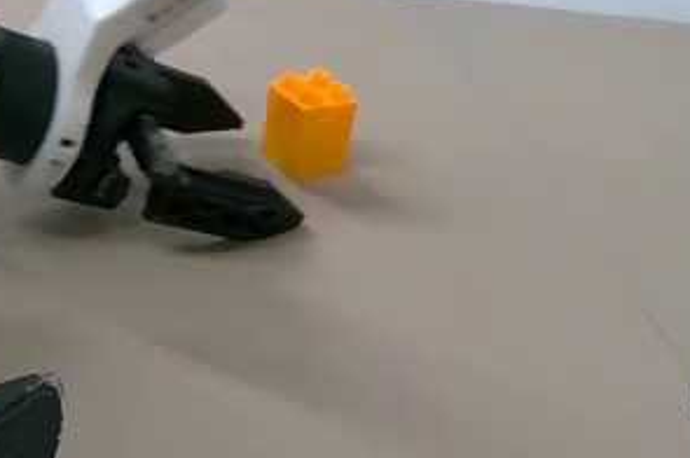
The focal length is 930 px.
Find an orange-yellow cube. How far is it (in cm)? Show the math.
Position in the image: (312, 108)
Endpoints: (304, 179), (316, 70)
Size in the image = √((316 − 304)² + (179 − 70)²) = 110 px
Physical size ≈ 5.1 cm
Distance = focal length × physical size ÷ size in the image = 930 × 5.1 ÷ 110 = 43.1 cm
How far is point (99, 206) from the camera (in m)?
0.38
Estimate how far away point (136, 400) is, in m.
0.30
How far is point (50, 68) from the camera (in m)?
0.34
